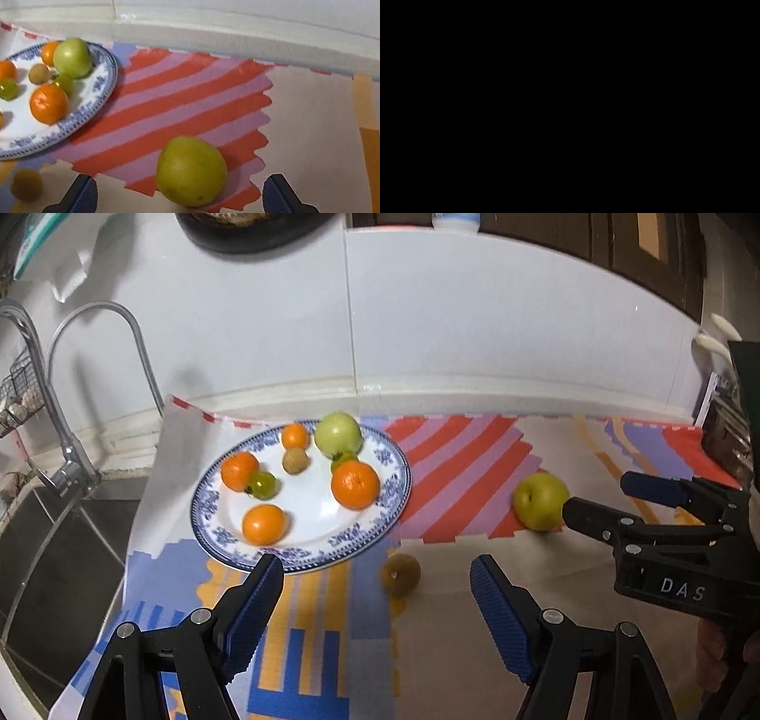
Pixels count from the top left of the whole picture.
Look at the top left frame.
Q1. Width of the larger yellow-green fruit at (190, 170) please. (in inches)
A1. Around 1.9 in across.

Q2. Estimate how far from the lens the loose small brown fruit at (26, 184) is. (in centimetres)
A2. Roughly 18.7 cm from the viewpoint.

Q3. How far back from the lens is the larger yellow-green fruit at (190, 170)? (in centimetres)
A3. The camera is 16.9 cm from the larger yellow-green fruit at (190, 170).

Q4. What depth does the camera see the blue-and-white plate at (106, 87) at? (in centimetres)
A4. The camera is 28.7 cm from the blue-and-white plate at (106, 87).

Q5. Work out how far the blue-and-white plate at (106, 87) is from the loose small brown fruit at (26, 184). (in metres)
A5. They're about 0.135 m apart.

